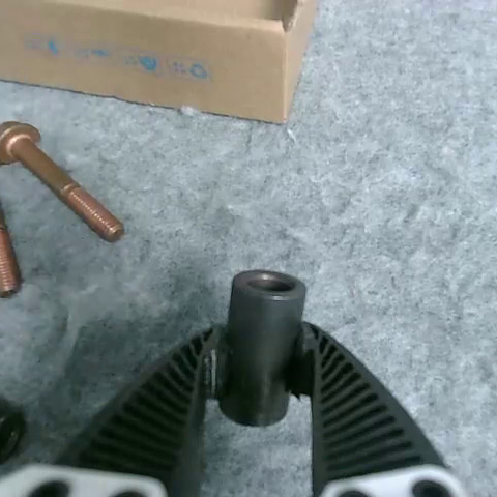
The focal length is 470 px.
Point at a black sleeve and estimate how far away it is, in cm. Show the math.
Pixel: (263, 331)
Endpoints: (244, 425), (270, 271)
Apparent size = √((270 − 244)² + (425 − 271)²) = 156 px
Physical size ≈ 4.0 cm
Depth = focal length × physical size / apparent size = 470 × 4.0 / 156 = 12.1 cm
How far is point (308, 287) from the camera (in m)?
0.181
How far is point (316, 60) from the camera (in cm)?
24.1
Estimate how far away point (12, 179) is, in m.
0.207
